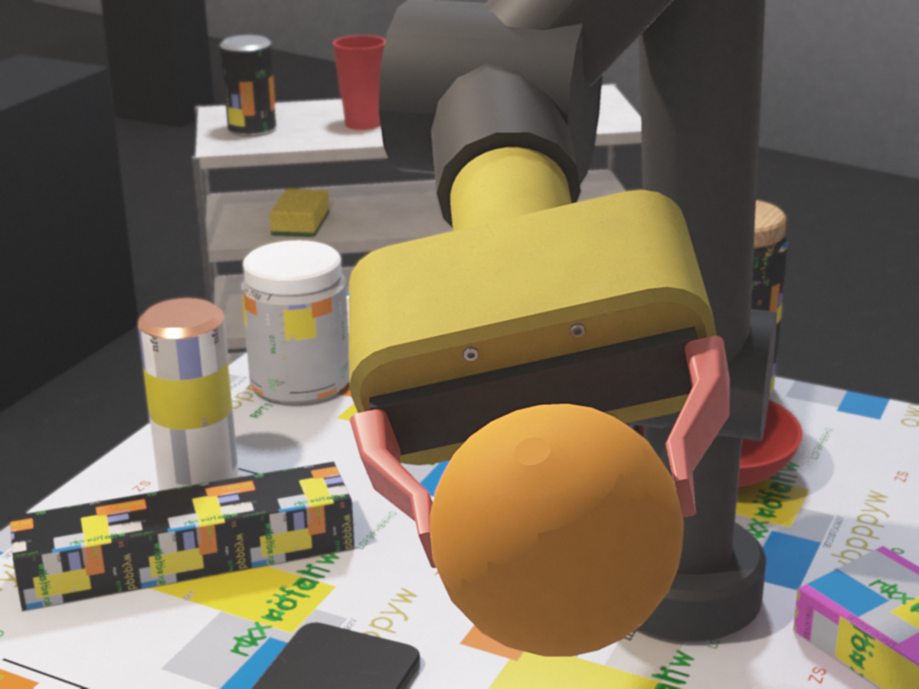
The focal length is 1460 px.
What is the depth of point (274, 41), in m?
4.898
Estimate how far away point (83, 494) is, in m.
0.972
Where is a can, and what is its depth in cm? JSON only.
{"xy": [188, 393], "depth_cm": 90.5}
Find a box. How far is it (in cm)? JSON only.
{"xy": [179, 534], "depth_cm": 86.7}
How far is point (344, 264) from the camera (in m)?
3.252
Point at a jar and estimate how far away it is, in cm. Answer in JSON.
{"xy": [295, 321], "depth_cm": 104.4}
